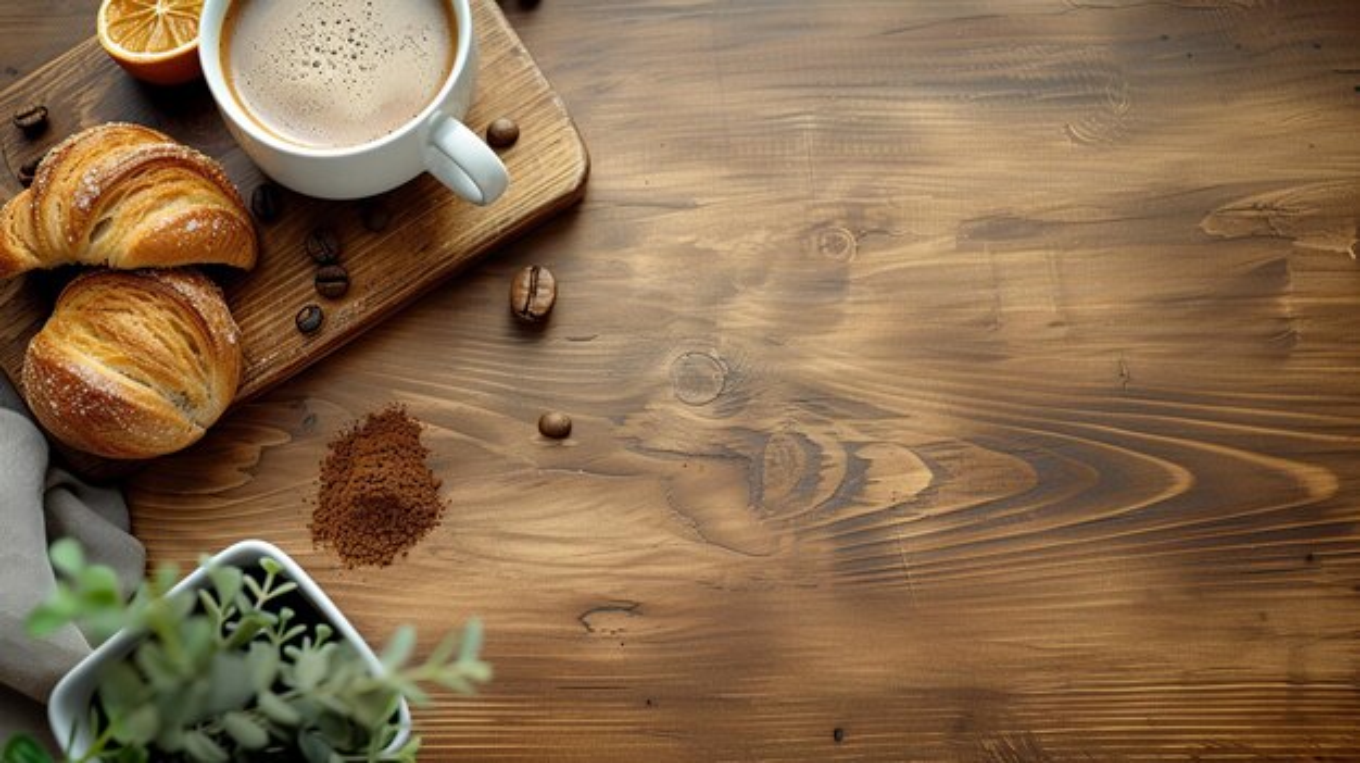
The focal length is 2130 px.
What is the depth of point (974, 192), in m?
0.75
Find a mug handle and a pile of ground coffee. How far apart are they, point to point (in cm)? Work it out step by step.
Mug handle: at (466, 164), depth ≈ 68.0 cm
Pile of ground coffee: at (376, 490), depth ≈ 71.8 cm
Difference in the image plane ≈ 11.1 cm
Depth difference = 71.8 - 68.0 = 3.8 cm
Total distance = √(difference in the image plane² + depth difference²) = √(11.1² + 3.8²) = 11.7 cm
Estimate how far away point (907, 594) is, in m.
0.72
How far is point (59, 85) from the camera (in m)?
0.74
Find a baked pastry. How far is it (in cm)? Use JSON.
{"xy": [133, 361], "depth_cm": 67.3}
